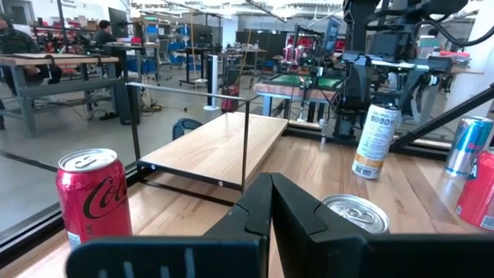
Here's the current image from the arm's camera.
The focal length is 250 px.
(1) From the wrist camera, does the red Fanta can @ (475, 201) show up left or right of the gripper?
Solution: Right.
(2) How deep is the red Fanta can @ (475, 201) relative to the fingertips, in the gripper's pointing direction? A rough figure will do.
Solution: Roughly 9 inches.
